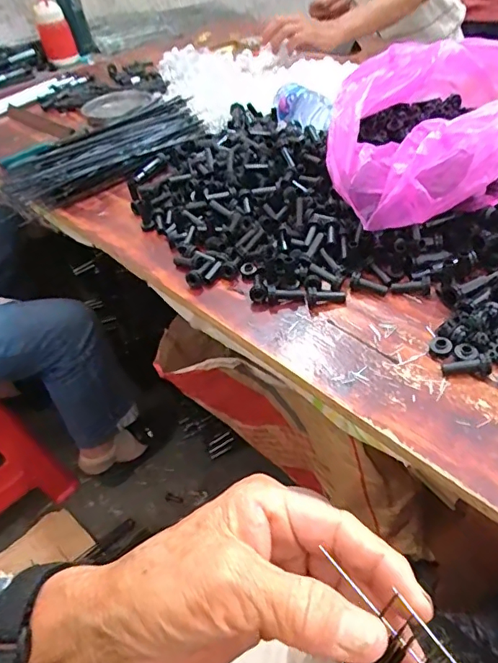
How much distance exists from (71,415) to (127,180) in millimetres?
467

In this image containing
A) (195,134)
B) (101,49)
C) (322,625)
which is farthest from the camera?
(101,49)

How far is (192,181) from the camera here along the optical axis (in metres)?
0.67

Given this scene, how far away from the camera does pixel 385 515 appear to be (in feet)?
3.06

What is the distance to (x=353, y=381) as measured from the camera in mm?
422

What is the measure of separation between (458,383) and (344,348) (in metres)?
0.10

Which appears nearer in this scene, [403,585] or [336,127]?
[403,585]

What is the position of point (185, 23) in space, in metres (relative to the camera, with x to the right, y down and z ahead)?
(-0.182, -0.895, 1.486)

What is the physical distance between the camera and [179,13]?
1501mm

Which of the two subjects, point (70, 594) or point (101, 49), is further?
point (101, 49)

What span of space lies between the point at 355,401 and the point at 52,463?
0.97m

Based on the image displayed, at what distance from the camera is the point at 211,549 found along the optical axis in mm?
193

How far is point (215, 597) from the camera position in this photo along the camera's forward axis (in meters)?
0.18

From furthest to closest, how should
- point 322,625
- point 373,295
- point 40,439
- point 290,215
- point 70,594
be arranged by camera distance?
point 40,439 → point 290,215 → point 373,295 → point 70,594 → point 322,625

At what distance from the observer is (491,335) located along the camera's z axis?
413 millimetres

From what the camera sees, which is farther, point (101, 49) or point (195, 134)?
point (101, 49)

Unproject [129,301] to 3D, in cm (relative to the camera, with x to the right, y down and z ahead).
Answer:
(-29.9, -7.3, 127.2)

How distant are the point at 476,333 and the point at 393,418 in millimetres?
109

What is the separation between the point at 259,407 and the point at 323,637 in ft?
2.48

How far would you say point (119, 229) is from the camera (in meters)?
0.67

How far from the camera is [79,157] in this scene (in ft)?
2.55

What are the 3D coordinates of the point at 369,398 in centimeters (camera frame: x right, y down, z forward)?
(10.1, 5.6, 40.9)

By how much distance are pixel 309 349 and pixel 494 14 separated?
69.14 inches
